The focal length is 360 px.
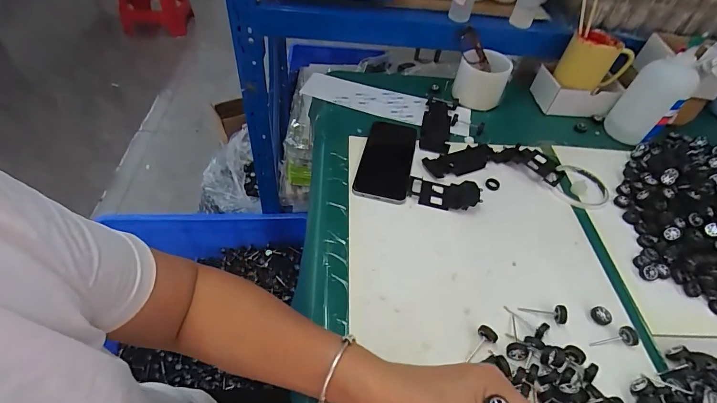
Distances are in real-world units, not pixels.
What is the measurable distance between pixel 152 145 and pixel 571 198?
1758 mm

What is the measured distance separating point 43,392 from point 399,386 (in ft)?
0.698

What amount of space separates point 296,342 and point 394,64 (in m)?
0.822

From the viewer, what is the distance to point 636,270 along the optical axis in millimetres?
455

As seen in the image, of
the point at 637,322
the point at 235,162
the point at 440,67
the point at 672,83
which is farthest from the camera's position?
the point at 235,162

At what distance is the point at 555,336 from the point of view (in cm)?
38.5

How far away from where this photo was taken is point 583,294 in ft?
1.381

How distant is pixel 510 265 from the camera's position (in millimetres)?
442

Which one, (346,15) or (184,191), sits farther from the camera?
(184,191)

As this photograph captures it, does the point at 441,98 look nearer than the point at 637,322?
No

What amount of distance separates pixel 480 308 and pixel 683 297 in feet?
0.839

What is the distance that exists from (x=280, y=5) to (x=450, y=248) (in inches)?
19.59

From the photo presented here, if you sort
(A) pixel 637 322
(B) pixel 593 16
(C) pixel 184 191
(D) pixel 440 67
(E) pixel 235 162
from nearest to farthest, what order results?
(A) pixel 637 322 < (B) pixel 593 16 < (D) pixel 440 67 < (E) pixel 235 162 < (C) pixel 184 191

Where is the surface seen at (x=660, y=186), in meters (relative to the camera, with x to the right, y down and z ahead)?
(0.431, -0.021, 0.518)

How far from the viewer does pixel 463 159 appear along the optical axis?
0.555 m

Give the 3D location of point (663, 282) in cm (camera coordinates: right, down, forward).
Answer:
(37.4, 10.0, 44.5)

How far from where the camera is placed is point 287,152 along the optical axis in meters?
0.885

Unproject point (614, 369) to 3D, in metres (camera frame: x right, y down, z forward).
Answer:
(0.262, 0.172, 0.371)

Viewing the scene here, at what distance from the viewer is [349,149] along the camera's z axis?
552 mm

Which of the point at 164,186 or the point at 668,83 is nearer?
the point at 668,83

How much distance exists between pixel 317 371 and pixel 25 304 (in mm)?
192

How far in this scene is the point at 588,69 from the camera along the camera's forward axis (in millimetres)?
630

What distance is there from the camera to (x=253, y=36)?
668 millimetres
